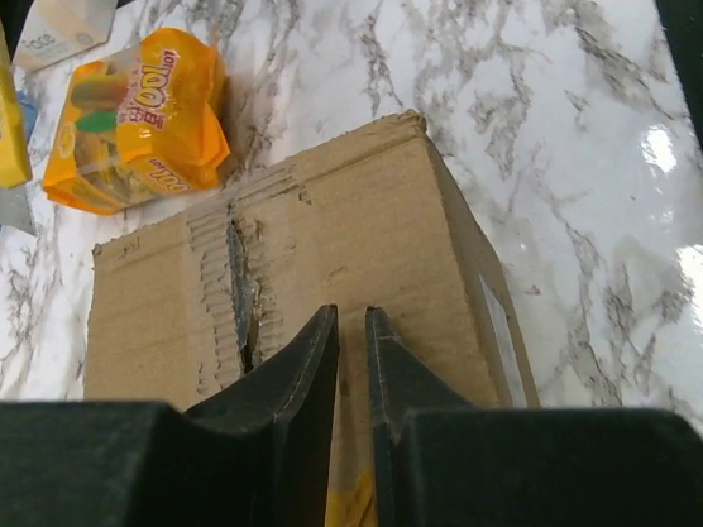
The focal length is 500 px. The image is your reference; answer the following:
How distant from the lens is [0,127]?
0.194 meters

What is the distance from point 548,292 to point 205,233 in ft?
0.695

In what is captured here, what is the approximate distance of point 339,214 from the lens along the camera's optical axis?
0.165 meters

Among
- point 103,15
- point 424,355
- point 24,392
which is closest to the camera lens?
point 424,355

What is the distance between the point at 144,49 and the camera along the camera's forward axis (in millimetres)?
426

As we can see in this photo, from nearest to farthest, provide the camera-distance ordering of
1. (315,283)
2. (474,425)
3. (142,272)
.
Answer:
(474,425) < (315,283) < (142,272)

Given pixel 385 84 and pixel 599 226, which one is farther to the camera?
pixel 385 84

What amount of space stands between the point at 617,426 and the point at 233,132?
461 millimetres

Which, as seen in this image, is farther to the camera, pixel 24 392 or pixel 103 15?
pixel 103 15

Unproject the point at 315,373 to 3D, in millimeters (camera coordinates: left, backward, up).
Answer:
(7, -99, -22)

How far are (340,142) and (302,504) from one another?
0.397 ft

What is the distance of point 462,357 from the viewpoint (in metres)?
0.136

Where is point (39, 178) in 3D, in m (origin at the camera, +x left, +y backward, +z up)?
(0.352, -0.568, 0.096)

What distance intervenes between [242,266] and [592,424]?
155 millimetres

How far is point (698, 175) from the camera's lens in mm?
282

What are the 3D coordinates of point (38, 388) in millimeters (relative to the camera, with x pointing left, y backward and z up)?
(292, -473, -117)

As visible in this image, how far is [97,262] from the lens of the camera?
8.30 inches

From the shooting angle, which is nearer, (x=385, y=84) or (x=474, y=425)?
(x=474, y=425)

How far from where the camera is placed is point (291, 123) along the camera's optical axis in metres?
0.429

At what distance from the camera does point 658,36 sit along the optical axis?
314mm

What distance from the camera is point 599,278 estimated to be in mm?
291

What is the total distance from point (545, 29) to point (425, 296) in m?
0.299

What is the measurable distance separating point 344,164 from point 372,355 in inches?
3.28
